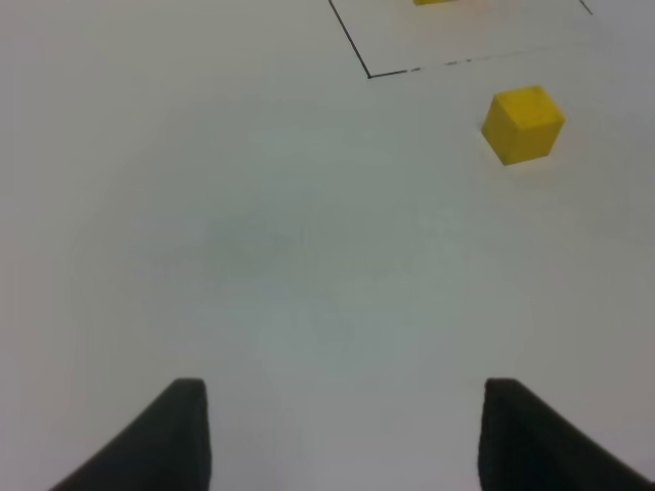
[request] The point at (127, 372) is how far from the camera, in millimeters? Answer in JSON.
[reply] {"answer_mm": 355}
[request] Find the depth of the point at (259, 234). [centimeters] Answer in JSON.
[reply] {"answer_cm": 42.2}
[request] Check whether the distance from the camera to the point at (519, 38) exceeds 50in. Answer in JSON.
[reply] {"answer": false}
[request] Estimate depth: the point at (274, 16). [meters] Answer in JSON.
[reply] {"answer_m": 0.577}
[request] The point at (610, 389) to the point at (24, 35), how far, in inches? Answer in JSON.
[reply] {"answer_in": 21.4}
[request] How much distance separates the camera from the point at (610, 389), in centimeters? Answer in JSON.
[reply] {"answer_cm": 36.1}
